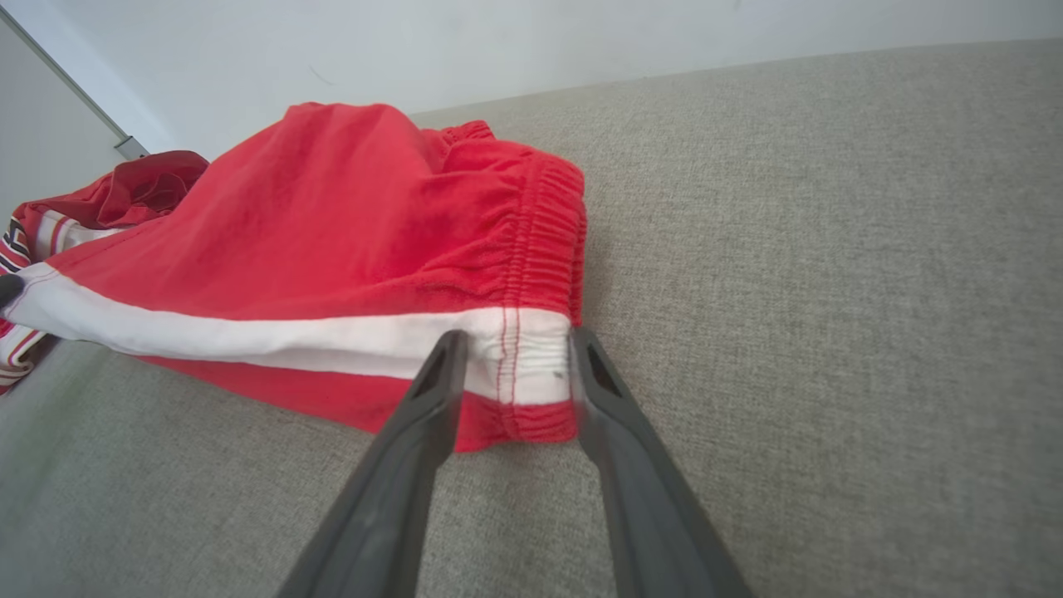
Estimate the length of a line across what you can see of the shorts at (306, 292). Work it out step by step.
Real size: about 13.1 cm
Edge pixels: (281, 406), (348, 105)
Size in pixels = sqrt((348 - 281)^2 + (406 - 105)^2) = 308 px
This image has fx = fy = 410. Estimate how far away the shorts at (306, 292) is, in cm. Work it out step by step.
Depth = focal length * real size / size in pixels = 410 * 13.1 / 308 = 17.4 cm
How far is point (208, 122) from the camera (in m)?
0.757
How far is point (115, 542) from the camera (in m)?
0.161
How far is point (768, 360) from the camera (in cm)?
10.7
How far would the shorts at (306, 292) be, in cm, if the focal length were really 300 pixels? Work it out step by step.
Depth = focal length * real size / size in pixels = 300 * 13.1 / 308 = 12.8 cm
